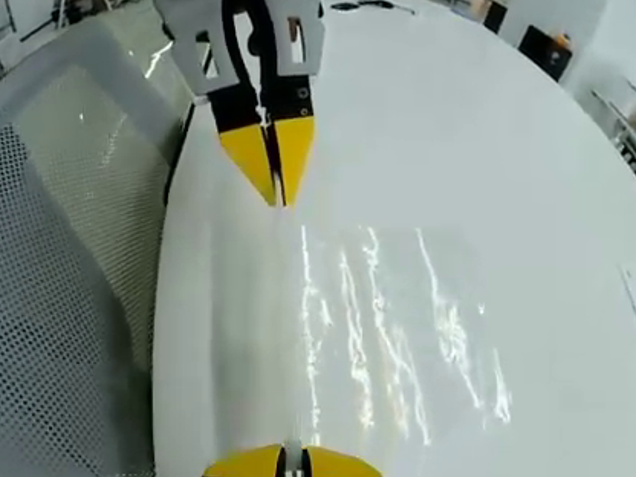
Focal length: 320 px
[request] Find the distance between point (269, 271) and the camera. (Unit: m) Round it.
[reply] The depth is 0.22 meters.
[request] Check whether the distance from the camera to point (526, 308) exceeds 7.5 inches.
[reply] Yes
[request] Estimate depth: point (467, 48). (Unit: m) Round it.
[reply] Roughly 0.74 meters.
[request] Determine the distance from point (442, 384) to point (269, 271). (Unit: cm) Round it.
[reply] Straight line: 15 centimeters.
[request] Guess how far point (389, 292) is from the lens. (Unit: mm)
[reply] 231 millimeters.
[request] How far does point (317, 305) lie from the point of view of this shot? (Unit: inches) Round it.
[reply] Depth: 8 inches.
